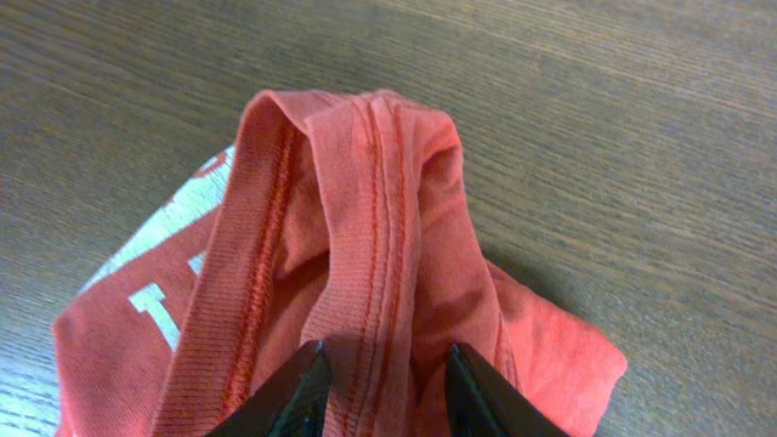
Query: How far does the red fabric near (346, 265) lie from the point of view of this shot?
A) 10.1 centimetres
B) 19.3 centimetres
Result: A
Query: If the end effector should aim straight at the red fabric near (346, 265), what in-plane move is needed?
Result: 1.0 centimetres left, then 1.8 centimetres up
